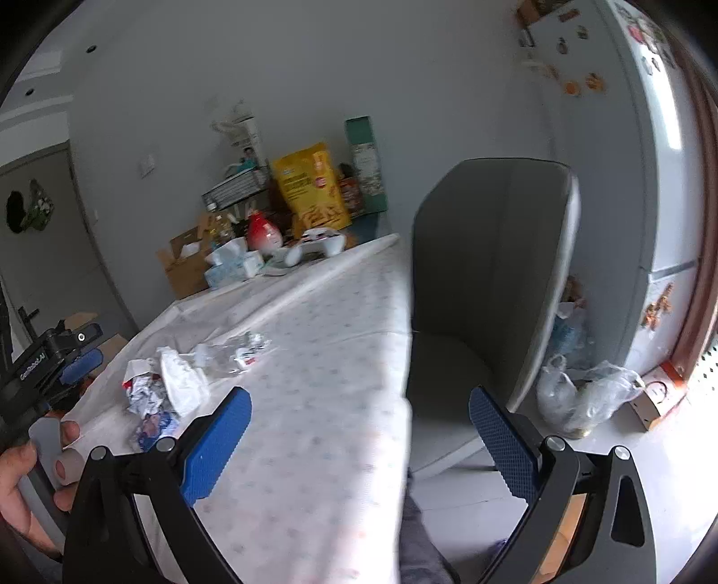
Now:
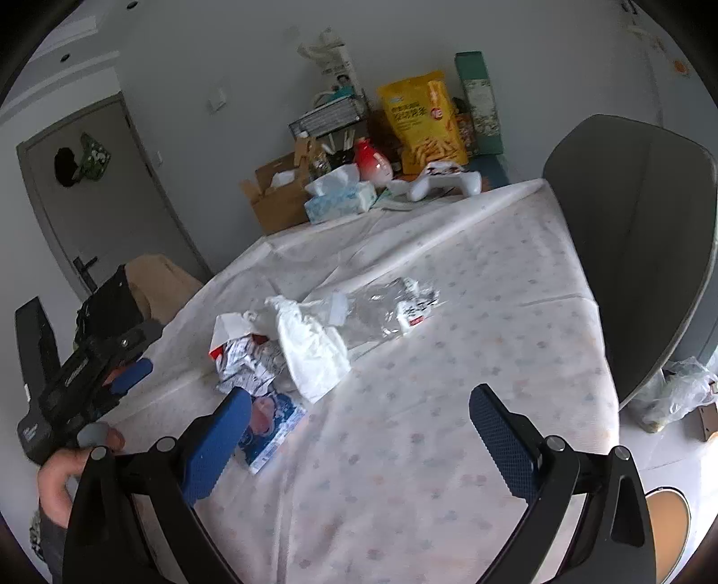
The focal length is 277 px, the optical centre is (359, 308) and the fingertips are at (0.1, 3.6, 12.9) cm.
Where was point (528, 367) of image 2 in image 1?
[319, 388]
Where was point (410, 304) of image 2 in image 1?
[245, 349]
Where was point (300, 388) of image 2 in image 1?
[174, 407]
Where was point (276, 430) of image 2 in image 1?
[159, 433]
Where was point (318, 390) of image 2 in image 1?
[186, 408]
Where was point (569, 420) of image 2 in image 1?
[339, 422]
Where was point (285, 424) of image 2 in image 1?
[165, 430]
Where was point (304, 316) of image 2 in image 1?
[181, 360]
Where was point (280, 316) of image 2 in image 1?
[162, 359]
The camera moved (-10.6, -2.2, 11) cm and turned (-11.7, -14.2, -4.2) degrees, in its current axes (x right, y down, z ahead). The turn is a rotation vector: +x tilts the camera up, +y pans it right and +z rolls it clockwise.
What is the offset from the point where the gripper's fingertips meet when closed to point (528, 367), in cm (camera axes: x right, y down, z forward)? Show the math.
In image 1: (319, 388)
Lens distortion: too large to triangulate
Estimated depth ≈ 18.1 cm
Right of the camera ≈ 13.1 cm
Down from the camera ≈ 4.6 cm
From the fingertips = (right, down, depth) - fingertips = (13.1, 4.6, 18.1) - (0.1, 3.6, 12.9) = (13.0, 1.0, 5.2) cm
Is that point where the fingertips would close? no
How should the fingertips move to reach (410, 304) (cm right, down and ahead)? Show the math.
In image 1: (245, 349)
Lens distortion: too large to triangulate
Estimated depth ≈ 24.6 cm
Right of the camera ≈ 4.7 cm
Down from the camera ≈ -0.4 cm
From the fingertips = (right, down, depth) - fingertips = (4.7, -0.4, 24.6) - (0.1, 3.6, 12.9) = (4.6, -4.0, 11.7) cm
Is that point where the fingertips would close? no
